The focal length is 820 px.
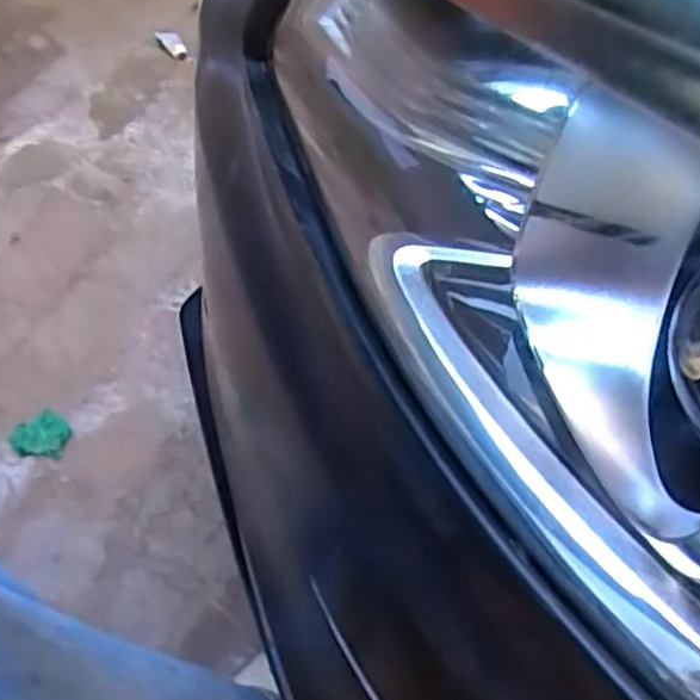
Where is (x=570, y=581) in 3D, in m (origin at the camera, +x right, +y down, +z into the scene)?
(0.054, 0.057, 0.205)

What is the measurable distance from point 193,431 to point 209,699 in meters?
0.511

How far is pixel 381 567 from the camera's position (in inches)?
10.61

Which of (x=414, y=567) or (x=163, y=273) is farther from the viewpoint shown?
(x=163, y=273)

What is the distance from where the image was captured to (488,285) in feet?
0.906

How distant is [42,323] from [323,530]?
92.3cm

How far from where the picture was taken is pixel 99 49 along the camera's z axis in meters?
1.740

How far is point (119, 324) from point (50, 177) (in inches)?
15.19

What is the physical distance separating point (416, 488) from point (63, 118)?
143.0cm

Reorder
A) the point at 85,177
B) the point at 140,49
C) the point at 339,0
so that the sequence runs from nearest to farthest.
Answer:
1. the point at 339,0
2. the point at 85,177
3. the point at 140,49

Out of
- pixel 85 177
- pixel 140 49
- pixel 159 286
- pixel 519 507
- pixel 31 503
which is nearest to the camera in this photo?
pixel 519 507

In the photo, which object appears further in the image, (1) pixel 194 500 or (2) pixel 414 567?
(1) pixel 194 500

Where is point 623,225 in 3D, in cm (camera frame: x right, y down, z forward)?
(7.9, -3.6, 23.7)

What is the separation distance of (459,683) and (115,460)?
0.791 meters

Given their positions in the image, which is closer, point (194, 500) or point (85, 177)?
point (194, 500)

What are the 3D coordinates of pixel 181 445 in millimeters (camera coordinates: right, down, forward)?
(-202, 114, 988)

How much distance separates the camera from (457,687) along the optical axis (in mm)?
230

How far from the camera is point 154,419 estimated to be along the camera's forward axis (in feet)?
3.325

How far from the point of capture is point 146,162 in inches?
56.14

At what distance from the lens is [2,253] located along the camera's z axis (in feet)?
3.929

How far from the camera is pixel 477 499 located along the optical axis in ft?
0.739

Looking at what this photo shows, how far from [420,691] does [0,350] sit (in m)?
0.940

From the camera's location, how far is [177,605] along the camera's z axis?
84.8 cm
